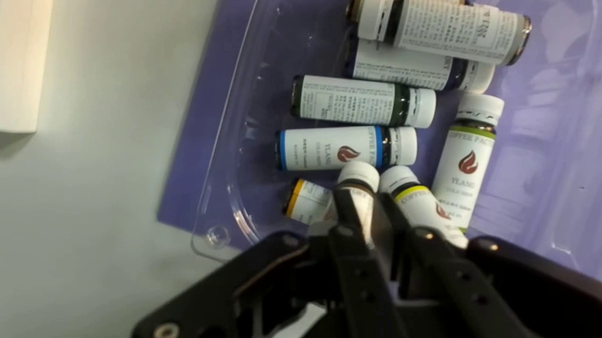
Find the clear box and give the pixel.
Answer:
(234, 99)

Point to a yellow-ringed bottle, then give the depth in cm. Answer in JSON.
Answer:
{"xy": [420, 205], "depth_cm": 19.7}

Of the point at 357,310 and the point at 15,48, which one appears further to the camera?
the point at 15,48

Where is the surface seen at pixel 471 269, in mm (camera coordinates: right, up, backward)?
(44, -26, -101)

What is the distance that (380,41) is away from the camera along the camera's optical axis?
20.4 cm

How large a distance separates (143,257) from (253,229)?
0.077 m

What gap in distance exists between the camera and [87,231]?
0.839 ft

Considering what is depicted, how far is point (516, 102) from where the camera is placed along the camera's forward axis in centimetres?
22.4

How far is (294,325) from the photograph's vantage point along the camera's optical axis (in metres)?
0.244

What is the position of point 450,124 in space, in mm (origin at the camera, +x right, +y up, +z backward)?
(86, 26, -224)

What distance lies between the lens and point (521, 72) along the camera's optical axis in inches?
8.80

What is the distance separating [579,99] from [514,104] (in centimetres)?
3.4

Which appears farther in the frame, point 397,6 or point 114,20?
point 114,20

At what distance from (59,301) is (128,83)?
157mm

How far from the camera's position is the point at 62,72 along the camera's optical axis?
0.827 feet

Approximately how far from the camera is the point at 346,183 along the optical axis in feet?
0.598

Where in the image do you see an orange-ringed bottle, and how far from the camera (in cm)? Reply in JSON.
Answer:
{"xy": [306, 202], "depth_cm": 21.7}

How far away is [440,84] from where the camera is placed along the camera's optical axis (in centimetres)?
21.0

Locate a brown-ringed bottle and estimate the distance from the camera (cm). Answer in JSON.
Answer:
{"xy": [359, 177], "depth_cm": 19.2}

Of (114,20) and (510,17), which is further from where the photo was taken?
(114,20)

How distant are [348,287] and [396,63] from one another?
148 millimetres
